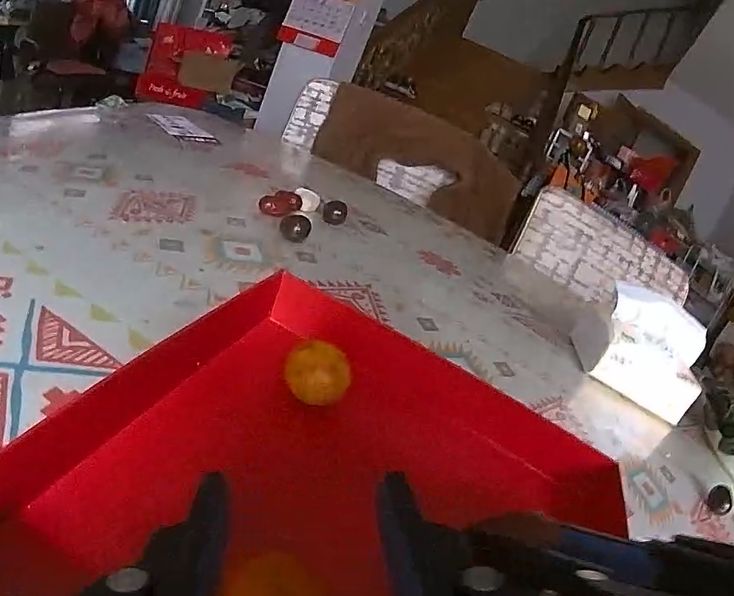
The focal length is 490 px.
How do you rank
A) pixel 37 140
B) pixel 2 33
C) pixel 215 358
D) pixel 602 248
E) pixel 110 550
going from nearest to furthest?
pixel 110 550
pixel 215 358
pixel 37 140
pixel 602 248
pixel 2 33

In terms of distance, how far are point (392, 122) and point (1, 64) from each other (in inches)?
120.92

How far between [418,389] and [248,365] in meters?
0.094

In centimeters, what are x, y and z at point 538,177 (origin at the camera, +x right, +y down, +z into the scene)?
(96.6, -68.5, 257.9)

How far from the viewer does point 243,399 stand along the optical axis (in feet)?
0.708

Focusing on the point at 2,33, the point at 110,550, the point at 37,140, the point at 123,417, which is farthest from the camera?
the point at 2,33

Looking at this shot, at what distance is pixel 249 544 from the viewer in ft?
0.501

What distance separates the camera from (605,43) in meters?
3.827

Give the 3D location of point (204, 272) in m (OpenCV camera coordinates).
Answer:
(-0.106, -0.018, 0.309)

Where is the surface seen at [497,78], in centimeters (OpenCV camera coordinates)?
(114.1, -187.2, 376.9)

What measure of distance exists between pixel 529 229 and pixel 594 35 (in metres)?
4.256

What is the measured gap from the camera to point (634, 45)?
3726 mm

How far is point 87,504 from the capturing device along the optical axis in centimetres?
13.6

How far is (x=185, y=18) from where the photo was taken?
5.114 metres

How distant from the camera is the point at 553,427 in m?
0.250

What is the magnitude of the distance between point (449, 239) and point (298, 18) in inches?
86.71

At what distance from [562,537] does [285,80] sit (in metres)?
2.618

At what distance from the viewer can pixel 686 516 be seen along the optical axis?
297 millimetres

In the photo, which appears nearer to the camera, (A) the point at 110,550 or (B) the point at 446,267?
(A) the point at 110,550

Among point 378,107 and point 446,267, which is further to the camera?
point 378,107

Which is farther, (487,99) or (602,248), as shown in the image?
(487,99)

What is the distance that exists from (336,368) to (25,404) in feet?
0.458

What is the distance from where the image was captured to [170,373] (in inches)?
7.64
